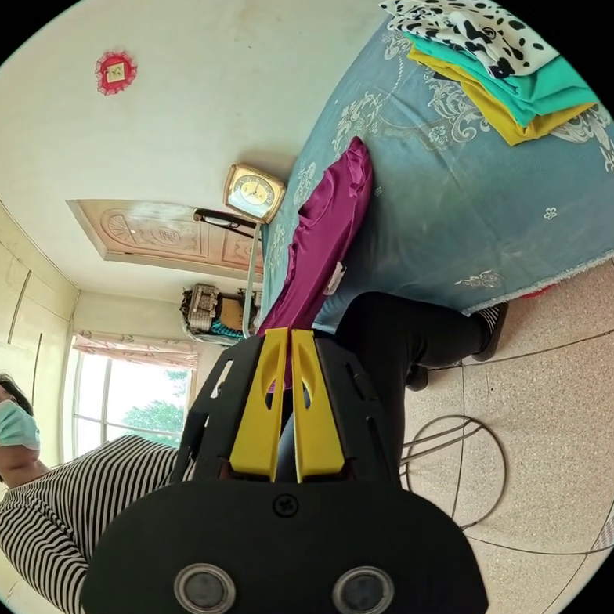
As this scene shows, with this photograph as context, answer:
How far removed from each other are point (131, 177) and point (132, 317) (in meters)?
2.55

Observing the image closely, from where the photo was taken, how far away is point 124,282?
2.52 meters

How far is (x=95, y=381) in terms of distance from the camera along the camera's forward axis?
2473 millimetres

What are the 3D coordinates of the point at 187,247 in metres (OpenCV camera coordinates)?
(-1.279, -0.677, 2.155)

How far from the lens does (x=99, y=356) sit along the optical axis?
2367mm

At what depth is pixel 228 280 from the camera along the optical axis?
2.66 metres

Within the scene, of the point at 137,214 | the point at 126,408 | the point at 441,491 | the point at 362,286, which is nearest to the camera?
the point at 362,286

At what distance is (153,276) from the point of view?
2.45m

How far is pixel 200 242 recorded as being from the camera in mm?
2079

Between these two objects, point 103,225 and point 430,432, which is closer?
point 430,432

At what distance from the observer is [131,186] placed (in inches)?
47.74

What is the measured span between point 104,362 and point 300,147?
4096 millimetres

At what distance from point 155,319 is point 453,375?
12.330ft

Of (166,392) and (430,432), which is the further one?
(166,392)

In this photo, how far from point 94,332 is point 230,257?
263.3cm

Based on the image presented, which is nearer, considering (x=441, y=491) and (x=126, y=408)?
(x=441, y=491)

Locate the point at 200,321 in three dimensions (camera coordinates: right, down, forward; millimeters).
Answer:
(-1338, 157, 2578)

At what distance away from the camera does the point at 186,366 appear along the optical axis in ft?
9.69

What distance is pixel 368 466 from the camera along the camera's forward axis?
54 millimetres

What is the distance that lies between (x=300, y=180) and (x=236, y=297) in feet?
7.34

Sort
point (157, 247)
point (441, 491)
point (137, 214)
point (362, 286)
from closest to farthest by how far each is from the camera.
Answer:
point (362, 286)
point (441, 491)
point (137, 214)
point (157, 247)

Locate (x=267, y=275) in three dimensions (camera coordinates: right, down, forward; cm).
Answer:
(-24.6, -20.3, 136.9)

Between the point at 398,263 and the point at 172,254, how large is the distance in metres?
2.58
